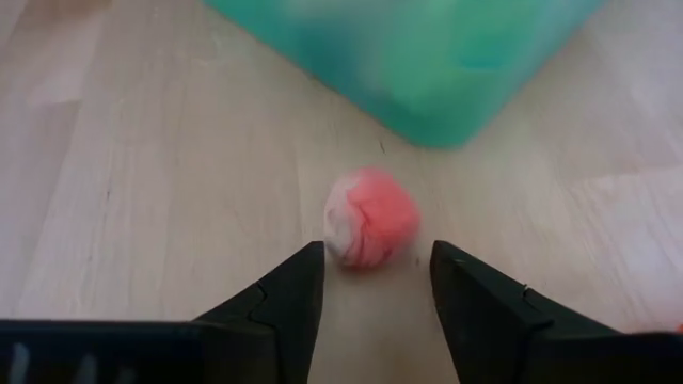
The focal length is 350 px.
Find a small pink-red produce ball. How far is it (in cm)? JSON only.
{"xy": [370, 209], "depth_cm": 9.8}
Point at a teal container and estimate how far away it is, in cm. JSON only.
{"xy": [428, 60], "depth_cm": 9.5}
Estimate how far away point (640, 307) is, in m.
0.10
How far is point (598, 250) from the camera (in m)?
0.11
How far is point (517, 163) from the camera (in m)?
0.13
